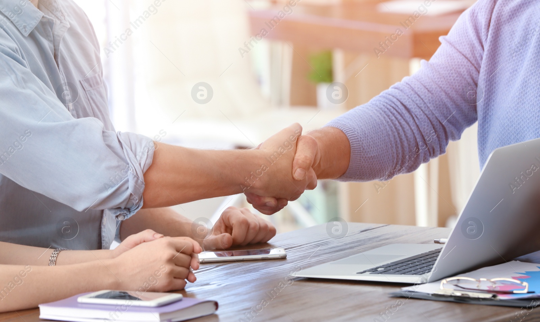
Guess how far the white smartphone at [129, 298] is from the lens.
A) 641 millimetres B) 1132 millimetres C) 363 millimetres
B
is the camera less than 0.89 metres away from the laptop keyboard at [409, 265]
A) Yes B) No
B
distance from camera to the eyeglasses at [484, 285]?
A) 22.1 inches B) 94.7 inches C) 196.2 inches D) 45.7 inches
D
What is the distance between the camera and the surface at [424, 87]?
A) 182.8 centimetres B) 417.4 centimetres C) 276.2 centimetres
A
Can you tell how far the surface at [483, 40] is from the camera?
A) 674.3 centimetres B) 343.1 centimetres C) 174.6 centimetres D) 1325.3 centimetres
C
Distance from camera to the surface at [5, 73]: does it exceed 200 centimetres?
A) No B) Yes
A
